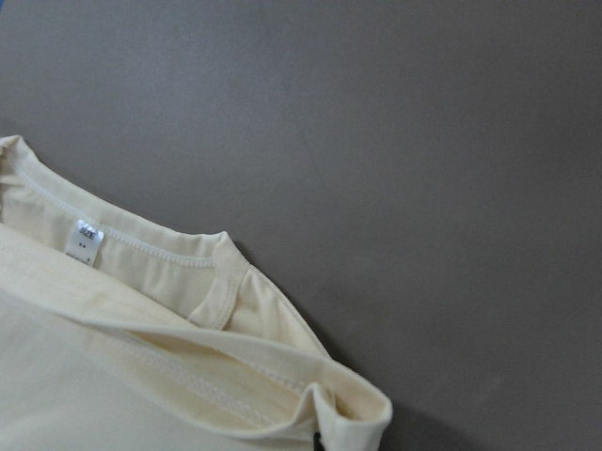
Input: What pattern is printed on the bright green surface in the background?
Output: The surface isn't bright green or patterned; it is plain dark grey.
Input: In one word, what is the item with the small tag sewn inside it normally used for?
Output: Wearing
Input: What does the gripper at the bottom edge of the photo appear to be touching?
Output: It appears to be touching a bunched-up fold of cream fabric.
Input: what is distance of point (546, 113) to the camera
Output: 20.2 cm, roughly.
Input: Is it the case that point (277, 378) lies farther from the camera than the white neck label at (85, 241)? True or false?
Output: False
